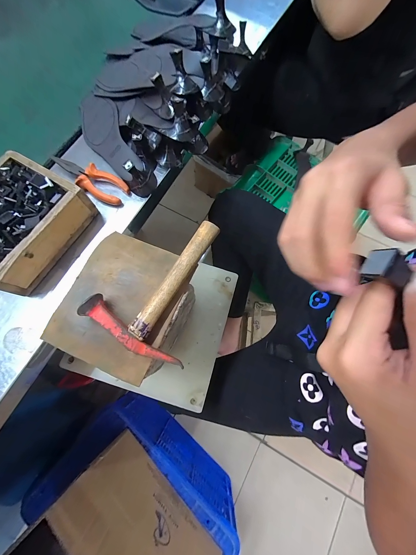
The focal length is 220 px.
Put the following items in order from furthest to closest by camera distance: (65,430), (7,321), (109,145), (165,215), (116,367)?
(165,215) → (65,430) → (109,145) → (7,321) → (116,367)

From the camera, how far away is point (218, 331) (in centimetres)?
44.5

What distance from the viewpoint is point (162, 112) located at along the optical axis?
377 millimetres

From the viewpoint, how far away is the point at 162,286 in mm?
300

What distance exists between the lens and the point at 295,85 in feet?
1.922

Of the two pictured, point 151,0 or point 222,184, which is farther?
point 222,184

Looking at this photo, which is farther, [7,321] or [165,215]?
[165,215]

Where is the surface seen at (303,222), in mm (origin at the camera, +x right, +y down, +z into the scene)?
(67, -39, 154)

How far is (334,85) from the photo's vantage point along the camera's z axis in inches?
21.63

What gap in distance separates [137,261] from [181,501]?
76.6 centimetres

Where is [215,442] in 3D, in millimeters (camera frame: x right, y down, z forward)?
(35, 730, 975)

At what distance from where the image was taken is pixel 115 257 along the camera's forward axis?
12.84 inches

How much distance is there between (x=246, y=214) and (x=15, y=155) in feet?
1.488

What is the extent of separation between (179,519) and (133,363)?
2.042ft

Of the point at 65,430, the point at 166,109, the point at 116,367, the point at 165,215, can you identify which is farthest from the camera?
the point at 165,215

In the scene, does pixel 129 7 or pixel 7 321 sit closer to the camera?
pixel 7 321

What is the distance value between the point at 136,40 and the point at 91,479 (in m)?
1.028

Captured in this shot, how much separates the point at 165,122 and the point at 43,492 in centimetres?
110.4

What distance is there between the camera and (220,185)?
1.266 metres

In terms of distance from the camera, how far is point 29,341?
0.329 meters

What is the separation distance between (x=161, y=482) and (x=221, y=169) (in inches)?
47.84

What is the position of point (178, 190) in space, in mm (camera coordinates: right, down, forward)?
(-172, -511, 1286)

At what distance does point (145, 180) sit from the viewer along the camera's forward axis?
0.383 meters
